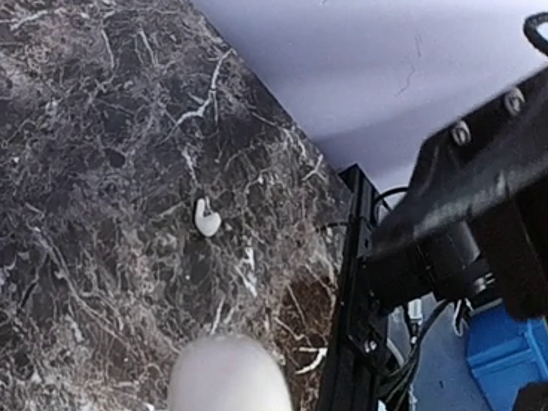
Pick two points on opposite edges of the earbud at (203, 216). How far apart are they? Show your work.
Actual span ≈ 2.8 cm
Endpoints: (195, 204), (216, 233)
Span in the image = √((216 - 195)² + (233 - 204)²) = 36 px
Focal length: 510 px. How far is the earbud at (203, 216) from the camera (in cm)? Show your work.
Distance from the camera = focal length × actual span / span in the image = 510 × 2.8 / 36 = 39.7 cm
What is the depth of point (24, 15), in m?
0.33
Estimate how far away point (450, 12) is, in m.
0.54
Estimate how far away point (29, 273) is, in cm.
25.2
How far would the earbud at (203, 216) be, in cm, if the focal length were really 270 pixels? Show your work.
Distance from the camera = focal length × actual span / span in the image = 270 × 2.8 / 36 = 21.0 cm
